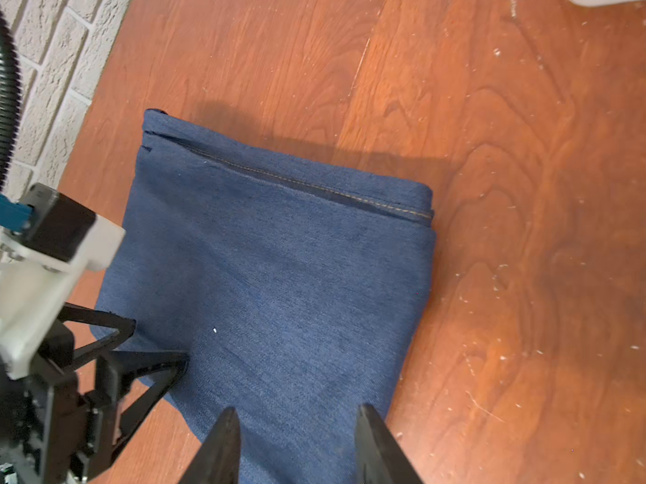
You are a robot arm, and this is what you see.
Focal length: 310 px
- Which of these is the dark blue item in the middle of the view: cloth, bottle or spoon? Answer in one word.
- Cloth
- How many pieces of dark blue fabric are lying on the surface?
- Just one
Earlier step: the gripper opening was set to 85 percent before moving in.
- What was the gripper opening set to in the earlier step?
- 85 percent
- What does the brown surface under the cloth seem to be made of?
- It seems to be made of wood, or something with a wood-grain finish.
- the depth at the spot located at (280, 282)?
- About 223 mm
